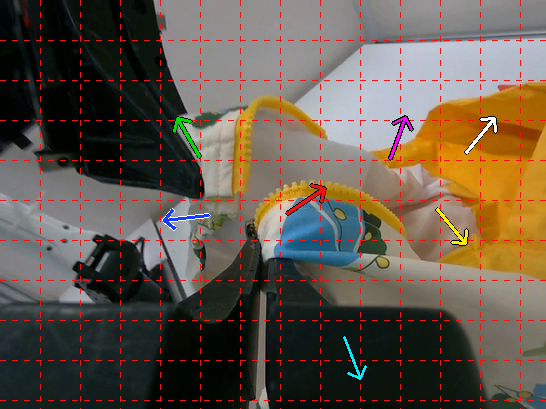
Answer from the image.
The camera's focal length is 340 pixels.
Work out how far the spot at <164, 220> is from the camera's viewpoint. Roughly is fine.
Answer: It's roughly 776 mm from the lens.
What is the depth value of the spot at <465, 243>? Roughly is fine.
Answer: Roughly 315 mm.
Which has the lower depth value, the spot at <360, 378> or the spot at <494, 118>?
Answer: That would be the spot at <360, 378>.
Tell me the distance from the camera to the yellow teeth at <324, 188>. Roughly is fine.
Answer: 131 mm.
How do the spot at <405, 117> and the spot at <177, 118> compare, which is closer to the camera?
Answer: I'd say the spot at <177, 118>.
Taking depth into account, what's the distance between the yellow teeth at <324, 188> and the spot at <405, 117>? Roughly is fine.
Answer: About 503 mm, straight-line.
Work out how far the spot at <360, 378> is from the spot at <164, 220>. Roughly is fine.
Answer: About 797 mm.
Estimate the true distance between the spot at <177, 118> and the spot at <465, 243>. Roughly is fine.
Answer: 283 mm or so.
